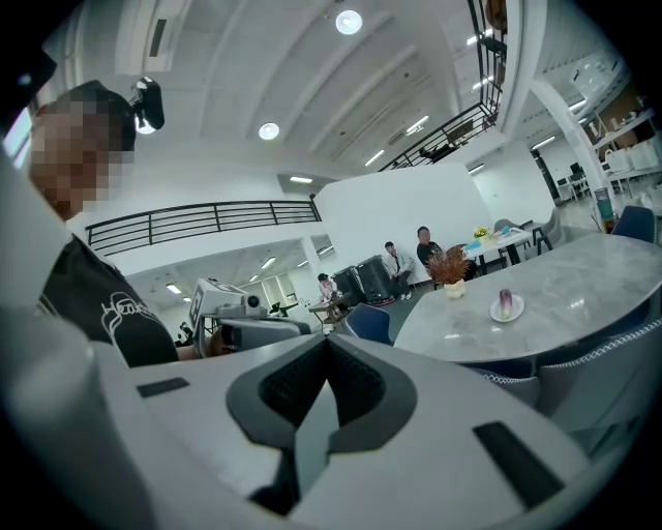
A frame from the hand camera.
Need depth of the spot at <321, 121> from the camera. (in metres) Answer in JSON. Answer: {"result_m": 4.64}
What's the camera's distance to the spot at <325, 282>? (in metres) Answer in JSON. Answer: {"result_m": 3.22}
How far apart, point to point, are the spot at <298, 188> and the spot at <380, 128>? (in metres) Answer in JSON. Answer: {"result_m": 4.48}
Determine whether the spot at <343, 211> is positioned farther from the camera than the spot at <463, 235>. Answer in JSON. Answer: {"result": true}
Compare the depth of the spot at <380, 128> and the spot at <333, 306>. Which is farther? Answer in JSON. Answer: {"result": "spot at <380, 128>"}
